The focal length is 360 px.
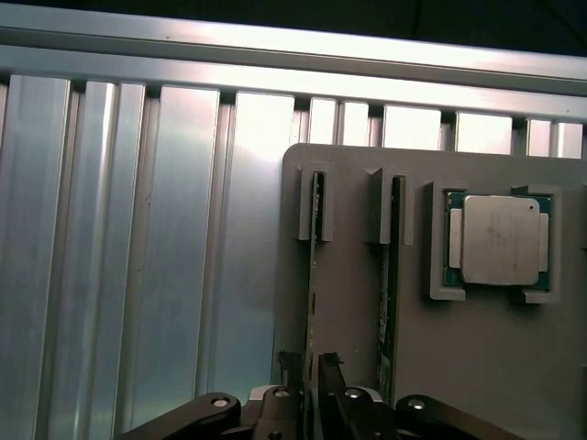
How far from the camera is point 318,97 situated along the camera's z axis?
19.3 centimetres

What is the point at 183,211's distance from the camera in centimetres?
18.8

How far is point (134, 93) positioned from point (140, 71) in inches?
0.50

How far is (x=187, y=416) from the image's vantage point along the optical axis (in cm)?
9.2

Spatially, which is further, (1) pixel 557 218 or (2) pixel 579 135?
(2) pixel 579 135

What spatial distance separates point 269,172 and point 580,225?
16.5cm

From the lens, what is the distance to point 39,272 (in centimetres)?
18.4

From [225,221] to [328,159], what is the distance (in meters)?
0.062

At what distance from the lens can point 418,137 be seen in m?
0.193

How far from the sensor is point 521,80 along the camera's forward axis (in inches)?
7.80

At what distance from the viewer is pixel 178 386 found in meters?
0.183

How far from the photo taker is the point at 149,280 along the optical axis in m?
0.186

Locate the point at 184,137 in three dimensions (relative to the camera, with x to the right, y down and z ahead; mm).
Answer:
(-57, -46, 190)

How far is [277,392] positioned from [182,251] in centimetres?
10.0

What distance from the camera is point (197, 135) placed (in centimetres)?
19.0

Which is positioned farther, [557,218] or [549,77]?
[549,77]

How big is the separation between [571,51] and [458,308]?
1.318m

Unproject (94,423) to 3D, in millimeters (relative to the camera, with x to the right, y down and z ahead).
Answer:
(-101, 101, 182)

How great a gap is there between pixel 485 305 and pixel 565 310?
0.140 ft

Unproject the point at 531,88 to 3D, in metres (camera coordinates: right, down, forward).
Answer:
(0.134, -0.076, 0.200)
